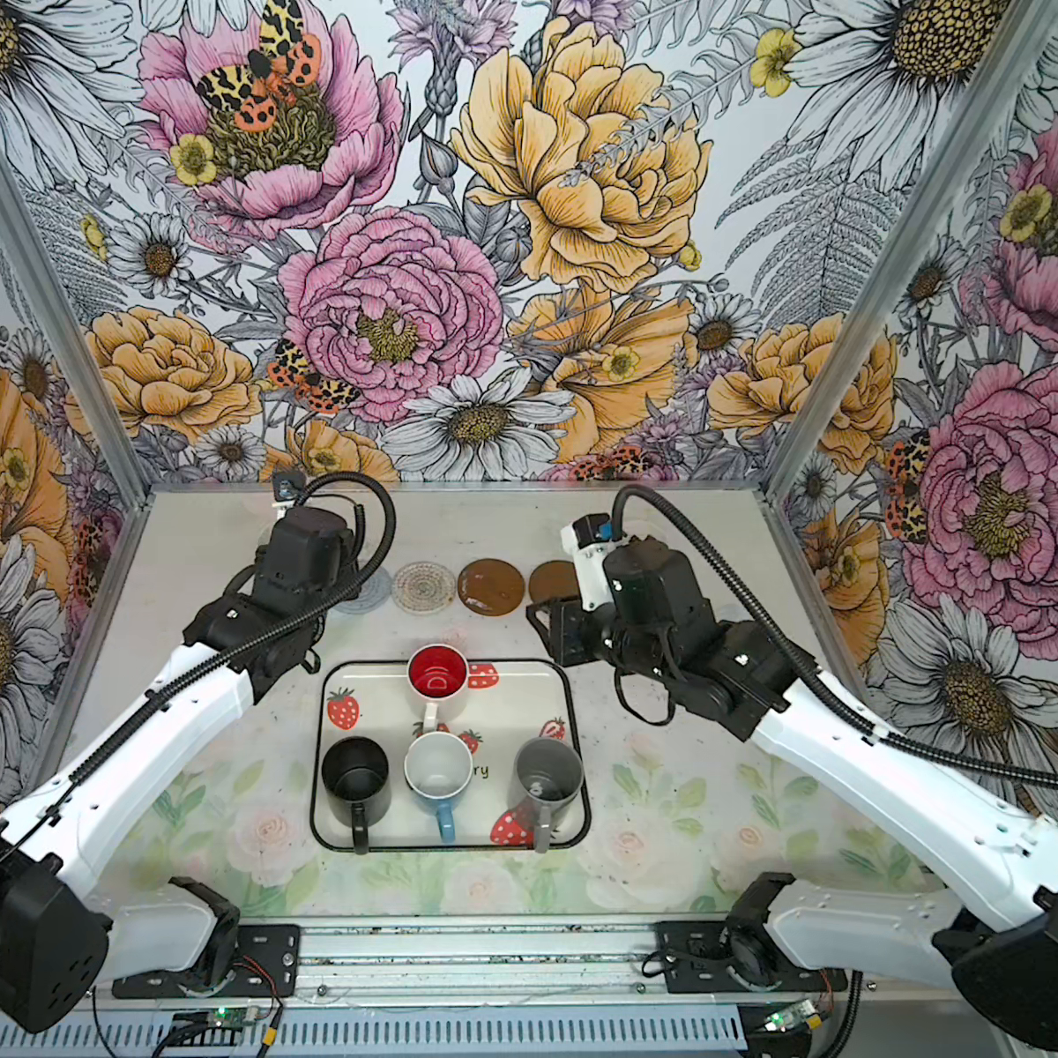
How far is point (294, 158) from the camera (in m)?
0.866
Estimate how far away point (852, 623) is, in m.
1.073
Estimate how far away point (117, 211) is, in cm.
90.6
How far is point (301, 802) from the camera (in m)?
0.867
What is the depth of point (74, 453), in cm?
108.2
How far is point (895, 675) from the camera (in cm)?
97.4
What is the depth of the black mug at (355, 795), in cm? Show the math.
Edge pixels: (355, 736), (355, 854)
Real span ≈ 13.2 cm
Apparent span = 854 - 736 = 118 px
Focal length ≈ 670 px
Distance = focal length * real span / apparent span = 670 * 13.2 / 118 = 74.9 cm
